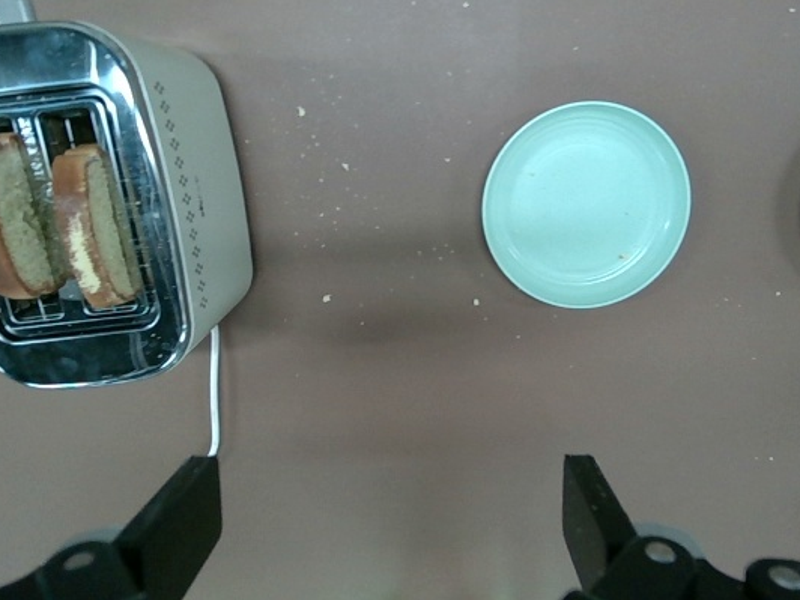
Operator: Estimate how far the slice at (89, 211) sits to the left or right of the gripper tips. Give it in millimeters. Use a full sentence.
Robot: Centering the tool tip on the slice at (89, 211) calls for a sideways translation of 195 mm to the left.
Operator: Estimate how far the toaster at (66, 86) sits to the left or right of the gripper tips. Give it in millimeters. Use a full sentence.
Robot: Centering the tool tip on the toaster at (66, 86) calls for a sideways translation of 222 mm to the left.
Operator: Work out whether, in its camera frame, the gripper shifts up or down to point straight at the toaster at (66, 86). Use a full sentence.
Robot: To point right at the toaster at (66, 86), the image-frame shift for the gripper is up.
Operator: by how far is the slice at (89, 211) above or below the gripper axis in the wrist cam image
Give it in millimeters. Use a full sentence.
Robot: In the tool frame, the up-or-down offset from the tool line to the slice at (89, 211) is 67 mm up.
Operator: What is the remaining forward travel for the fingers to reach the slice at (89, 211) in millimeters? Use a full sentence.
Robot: Along the gripper's pointing direction, the slice at (89, 211) lies ahead of the fingertips by 190 mm.
